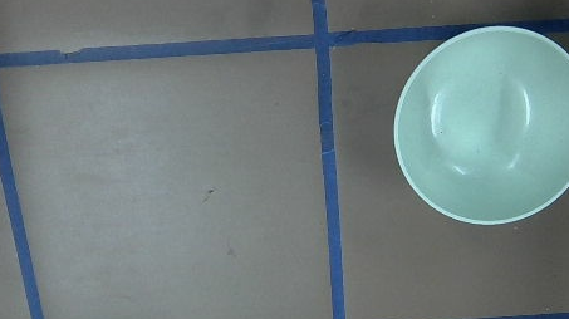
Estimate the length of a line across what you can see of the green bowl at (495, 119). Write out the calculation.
Actual size ≈ 13.4 cm
Opposite edges: (494, 27), (494, 224)
Size in pixels = 224 − 27 = 197 px
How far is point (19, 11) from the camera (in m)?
0.42
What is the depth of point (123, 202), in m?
0.45
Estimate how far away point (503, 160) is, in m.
0.45
